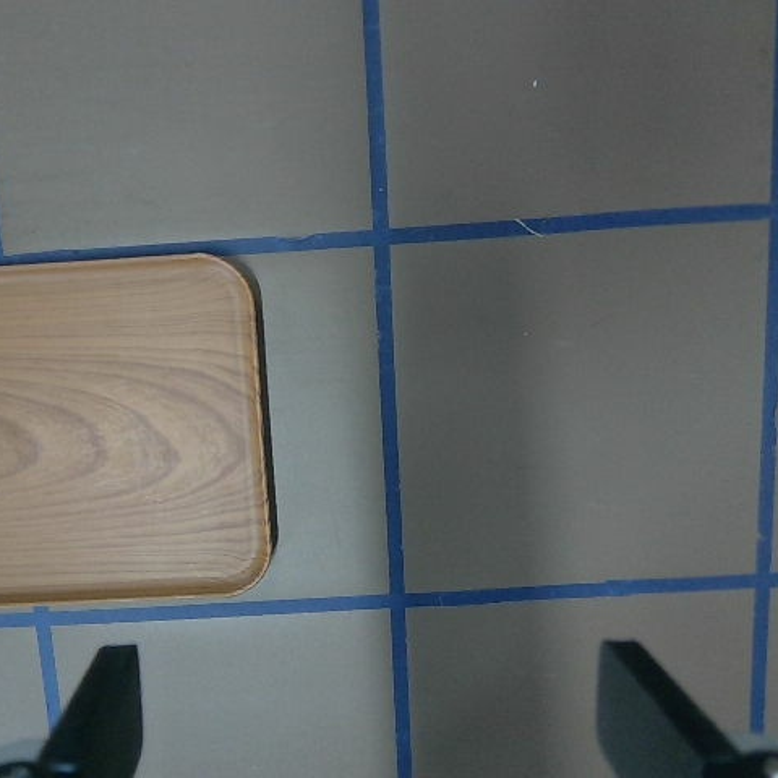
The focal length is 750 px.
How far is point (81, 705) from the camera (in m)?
0.123
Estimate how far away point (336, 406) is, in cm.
48.7
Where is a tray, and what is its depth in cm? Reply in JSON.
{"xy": [29, 433], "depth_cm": 49.3}
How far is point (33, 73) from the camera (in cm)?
45.7
